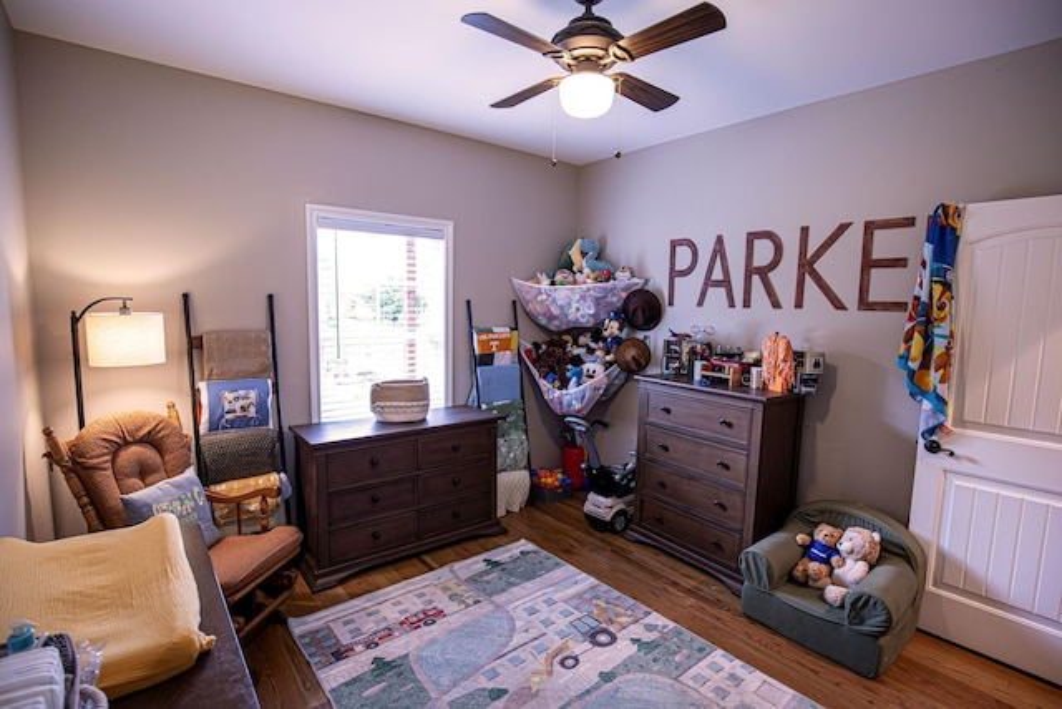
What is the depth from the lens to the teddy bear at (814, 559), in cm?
252.7
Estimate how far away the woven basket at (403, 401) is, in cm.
308.8
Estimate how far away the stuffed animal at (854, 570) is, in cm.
240.8
